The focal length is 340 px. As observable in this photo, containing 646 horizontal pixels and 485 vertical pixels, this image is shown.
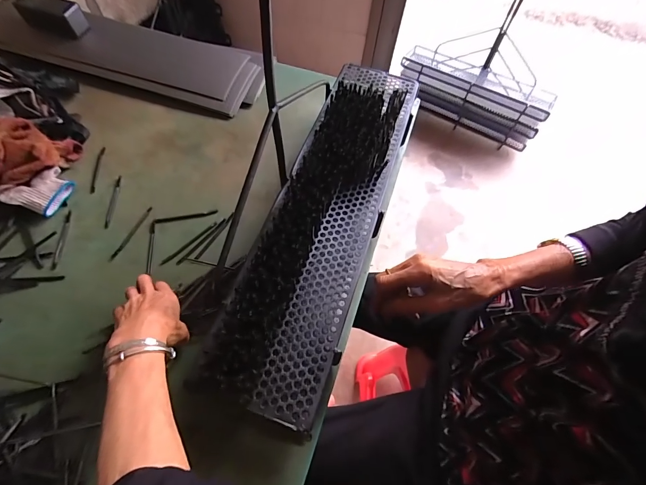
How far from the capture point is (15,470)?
1.189ft

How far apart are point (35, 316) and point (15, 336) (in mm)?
33

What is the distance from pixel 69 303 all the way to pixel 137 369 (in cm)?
28.0

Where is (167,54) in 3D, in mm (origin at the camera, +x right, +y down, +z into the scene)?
(-368, -444, 792)

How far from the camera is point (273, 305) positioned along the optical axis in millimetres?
365

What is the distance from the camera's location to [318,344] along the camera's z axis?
38.5 centimetres

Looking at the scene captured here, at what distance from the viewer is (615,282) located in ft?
0.871

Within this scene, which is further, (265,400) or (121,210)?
(121,210)

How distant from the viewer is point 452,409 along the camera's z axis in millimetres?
464

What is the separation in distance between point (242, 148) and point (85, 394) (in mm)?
461

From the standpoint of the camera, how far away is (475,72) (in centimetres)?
140.7

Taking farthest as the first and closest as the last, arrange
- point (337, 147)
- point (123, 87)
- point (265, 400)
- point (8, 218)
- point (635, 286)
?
point (123, 87) > point (8, 218) > point (337, 147) > point (265, 400) > point (635, 286)

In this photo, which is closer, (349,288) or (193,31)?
(349,288)

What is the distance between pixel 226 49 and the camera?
2.489 ft

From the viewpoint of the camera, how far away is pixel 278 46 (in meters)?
2.036

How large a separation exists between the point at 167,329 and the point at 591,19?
9.204ft

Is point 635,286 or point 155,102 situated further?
point 155,102

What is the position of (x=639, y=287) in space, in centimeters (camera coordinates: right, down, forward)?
(21.3, 3.0, 23.0)

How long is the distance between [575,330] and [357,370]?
0.807m

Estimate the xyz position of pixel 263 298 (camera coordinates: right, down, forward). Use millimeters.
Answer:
(-66, 62, 369)

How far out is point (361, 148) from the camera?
0.477 metres

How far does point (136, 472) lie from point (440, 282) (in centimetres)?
31.0

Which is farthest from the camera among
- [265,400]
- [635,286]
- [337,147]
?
[337,147]
